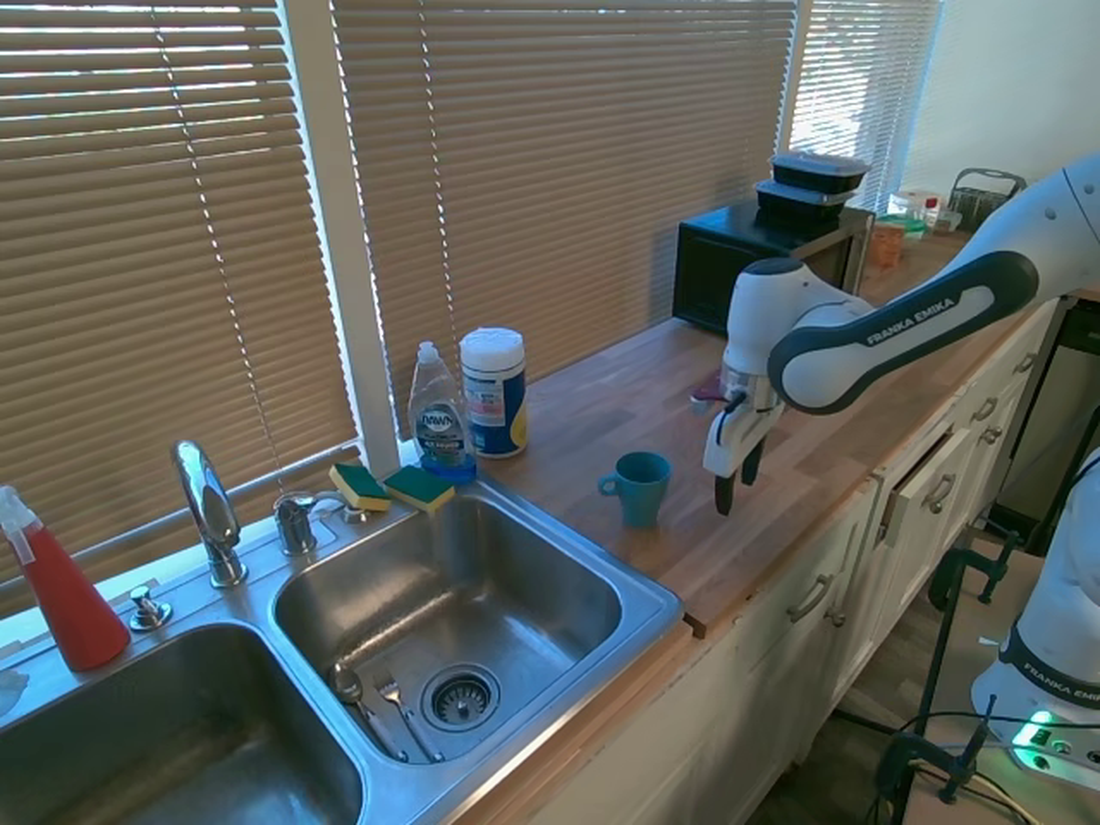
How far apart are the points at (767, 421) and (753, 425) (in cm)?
5.1
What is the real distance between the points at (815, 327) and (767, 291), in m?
0.09
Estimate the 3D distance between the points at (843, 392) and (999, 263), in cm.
18.0
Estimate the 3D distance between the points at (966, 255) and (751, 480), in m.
0.45
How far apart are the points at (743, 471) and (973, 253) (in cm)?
45.8
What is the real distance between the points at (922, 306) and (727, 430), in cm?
26.4
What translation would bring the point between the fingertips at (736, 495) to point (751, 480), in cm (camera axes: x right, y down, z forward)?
2.8, -2.0, 2.0
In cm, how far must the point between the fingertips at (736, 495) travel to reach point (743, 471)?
4.3
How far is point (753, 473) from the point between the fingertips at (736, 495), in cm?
4.4
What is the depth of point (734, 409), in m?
0.86
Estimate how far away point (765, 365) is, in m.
0.84
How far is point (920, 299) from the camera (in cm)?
66.2
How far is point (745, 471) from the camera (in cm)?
102.3
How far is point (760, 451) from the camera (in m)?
0.99
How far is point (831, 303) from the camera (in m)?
0.79
